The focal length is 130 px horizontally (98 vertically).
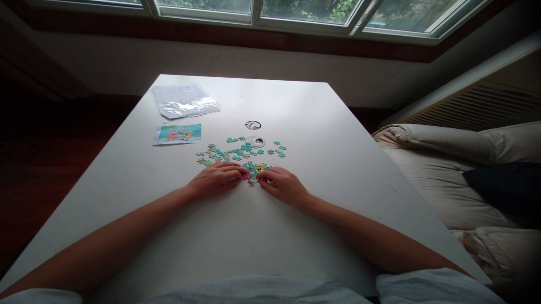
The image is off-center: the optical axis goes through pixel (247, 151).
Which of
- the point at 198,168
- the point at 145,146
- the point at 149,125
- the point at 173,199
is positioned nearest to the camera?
the point at 173,199

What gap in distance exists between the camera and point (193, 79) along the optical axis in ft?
2.13

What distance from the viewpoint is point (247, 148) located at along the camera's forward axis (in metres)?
0.43

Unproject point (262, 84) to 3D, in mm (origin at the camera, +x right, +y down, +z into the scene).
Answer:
(79, -468, 692)

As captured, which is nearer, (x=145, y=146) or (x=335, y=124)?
(x=145, y=146)

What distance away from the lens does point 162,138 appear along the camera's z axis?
433 mm

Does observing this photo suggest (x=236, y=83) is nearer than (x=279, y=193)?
No

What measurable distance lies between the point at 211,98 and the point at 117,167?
463 mm

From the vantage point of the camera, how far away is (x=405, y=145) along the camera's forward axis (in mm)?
1018

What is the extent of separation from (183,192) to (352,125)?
67.8 centimetres

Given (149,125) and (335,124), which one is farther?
(335,124)

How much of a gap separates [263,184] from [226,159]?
0.15 m

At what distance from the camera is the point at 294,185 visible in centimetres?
28.6

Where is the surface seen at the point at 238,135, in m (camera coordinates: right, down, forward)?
(-0.029, -0.074, 0.458)

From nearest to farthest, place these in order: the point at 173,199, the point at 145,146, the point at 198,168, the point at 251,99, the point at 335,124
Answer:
the point at 173,199, the point at 198,168, the point at 145,146, the point at 335,124, the point at 251,99

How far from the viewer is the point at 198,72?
129.1 centimetres

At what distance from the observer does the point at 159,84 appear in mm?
615

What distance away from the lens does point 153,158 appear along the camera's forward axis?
386 mm

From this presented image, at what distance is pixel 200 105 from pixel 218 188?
450 millimetres

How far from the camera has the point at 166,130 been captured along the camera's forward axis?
454 mm

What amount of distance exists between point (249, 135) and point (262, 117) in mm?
136

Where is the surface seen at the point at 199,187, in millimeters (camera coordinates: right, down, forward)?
(-102, 105, 285)

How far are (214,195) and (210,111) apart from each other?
0.42 metres
